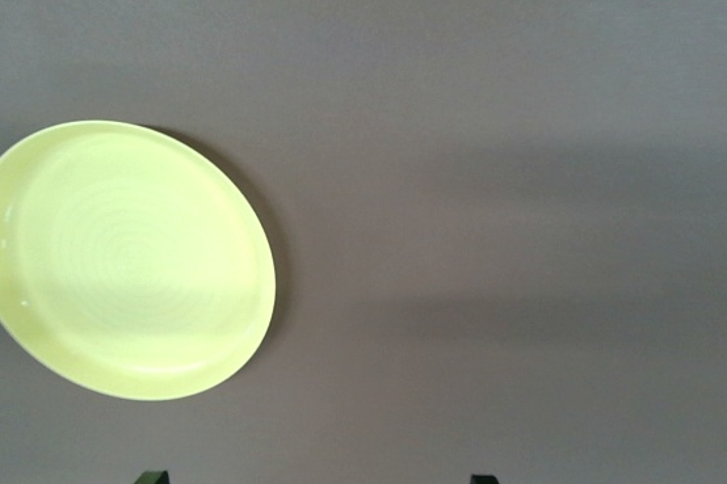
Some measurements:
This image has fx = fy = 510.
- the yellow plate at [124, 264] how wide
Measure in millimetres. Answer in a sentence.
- I'd put it at 187 millimeters.
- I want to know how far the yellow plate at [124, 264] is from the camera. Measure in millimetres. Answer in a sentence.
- The depth is 328 millimeters.
